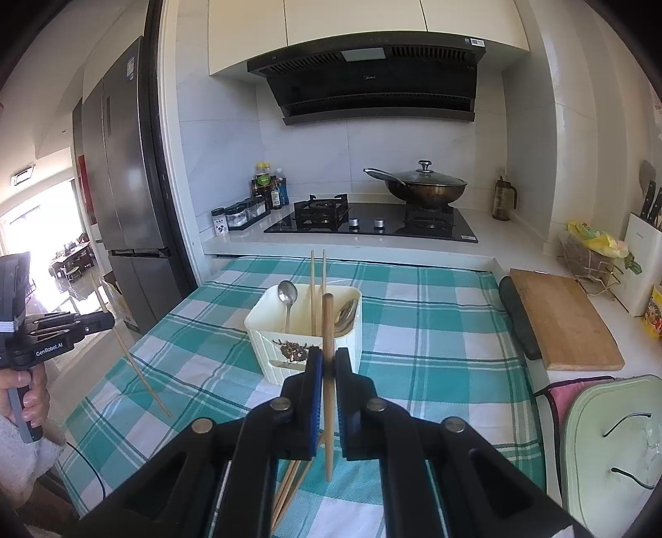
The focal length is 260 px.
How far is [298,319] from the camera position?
1.428 ft

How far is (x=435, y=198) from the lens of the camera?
0.754m

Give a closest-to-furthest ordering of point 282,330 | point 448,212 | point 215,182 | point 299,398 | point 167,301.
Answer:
point 299,398 → point 282,330 → point 448,212 → point 215,182 → point 167,301

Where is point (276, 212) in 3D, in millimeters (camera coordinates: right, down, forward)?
(-240, -350, 1158)

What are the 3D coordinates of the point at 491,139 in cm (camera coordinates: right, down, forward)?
(75.5, -67.5, 84.1)

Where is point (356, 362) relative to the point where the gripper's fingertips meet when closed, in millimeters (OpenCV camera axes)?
(46, 83, 256)

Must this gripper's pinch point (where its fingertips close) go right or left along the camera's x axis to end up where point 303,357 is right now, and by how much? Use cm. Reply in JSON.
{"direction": "left", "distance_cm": 3.3}

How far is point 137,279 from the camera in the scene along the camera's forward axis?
1.151m

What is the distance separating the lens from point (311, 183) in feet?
4.073

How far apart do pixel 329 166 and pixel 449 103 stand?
0.660m

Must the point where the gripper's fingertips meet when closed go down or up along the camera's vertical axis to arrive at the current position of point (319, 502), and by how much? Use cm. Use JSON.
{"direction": "down", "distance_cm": 22.6}

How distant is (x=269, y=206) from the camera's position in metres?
1.199

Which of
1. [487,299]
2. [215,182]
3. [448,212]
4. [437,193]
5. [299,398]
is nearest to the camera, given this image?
[299,398]

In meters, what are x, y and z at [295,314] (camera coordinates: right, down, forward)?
(-0.054, 0.049, 0.438)

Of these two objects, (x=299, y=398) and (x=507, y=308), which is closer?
(x=299, y=398)

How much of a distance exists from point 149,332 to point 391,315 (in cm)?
60.2

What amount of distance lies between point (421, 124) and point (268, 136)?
779mm

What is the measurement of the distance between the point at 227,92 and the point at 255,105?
9.15 inches

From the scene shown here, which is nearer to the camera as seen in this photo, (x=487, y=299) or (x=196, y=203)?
(x=487, y=299)

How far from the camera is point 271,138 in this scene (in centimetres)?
116.4

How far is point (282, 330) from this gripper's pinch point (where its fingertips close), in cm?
31.4

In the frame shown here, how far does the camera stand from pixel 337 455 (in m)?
0.252

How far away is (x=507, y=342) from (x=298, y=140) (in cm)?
123.3

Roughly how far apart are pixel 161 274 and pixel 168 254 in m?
0.162

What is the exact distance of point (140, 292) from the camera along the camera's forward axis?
1217mm

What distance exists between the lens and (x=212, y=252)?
923 mm

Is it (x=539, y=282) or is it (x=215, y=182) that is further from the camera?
(x=215, y=182)
